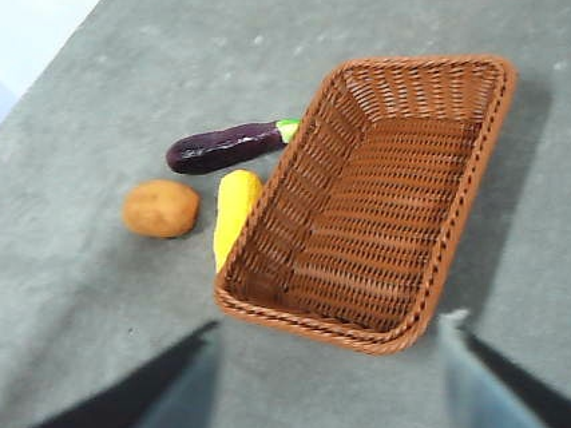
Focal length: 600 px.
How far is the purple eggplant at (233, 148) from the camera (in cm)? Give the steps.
Physical size ≈ 3.8 cm
Edges: (229, 128), (236, 162)
Apparent size = sqrt((236 - 229)^2 + (162 - 128)^2) = 35 px
Distance = focal length * physical size / apparent size = 600 * 3.8 / 35 = 65.1 cm
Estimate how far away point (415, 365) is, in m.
0.463
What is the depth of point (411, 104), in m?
0.593
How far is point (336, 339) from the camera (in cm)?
42.9
